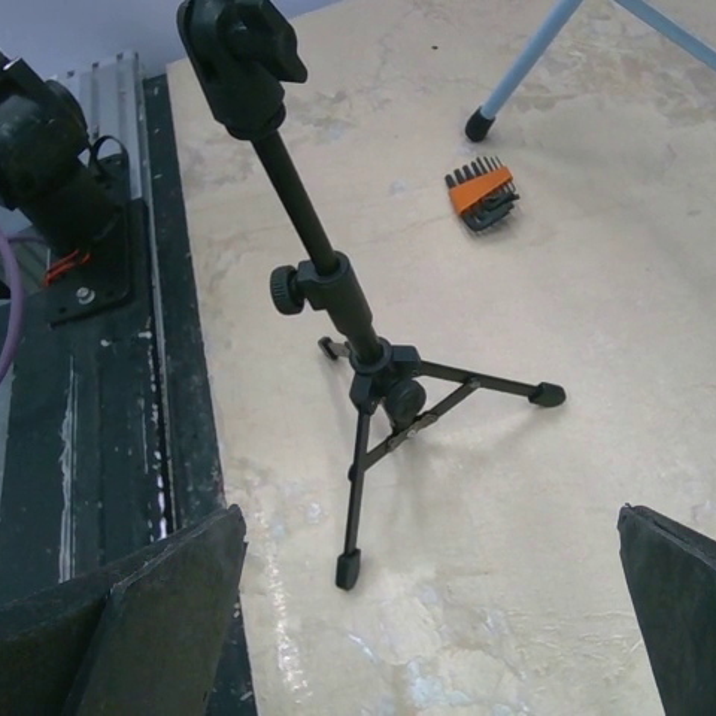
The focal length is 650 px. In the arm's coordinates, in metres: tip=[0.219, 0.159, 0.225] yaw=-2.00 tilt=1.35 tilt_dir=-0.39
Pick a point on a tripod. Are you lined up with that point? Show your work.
Tripod: pixel (237, 36)
Going straight down, the gripper lands at: (510, 684)
Error right in the picture: about -0.044 m
Error up in the picture: about 0.125 m
Picture right, in the arm's axes = (cos(yaw), sin(yaw)) = (cos(-2.00), sin(-2.00)) = (-0.416, -0.909)
Picture up, in the arm's axes = (-sin(yaw), cos(yaw)) = (0.909, -0.416)
Move = error right * picture right + error up * picture up = -0.044 * (-0.416, -0.909) + 0.125 * (0.909, -0.416) = (0.132, -0.012) m
Target = tip + move = (0.219, 0.159) + (0.132, -0.012) = (0.351, 0.147) m
Distance to move = sqrt(0.132^2 + (-0.012)^2) = 0.133 m
Lined up (within 0.02 m)? 0.133 >= 0.02, so no
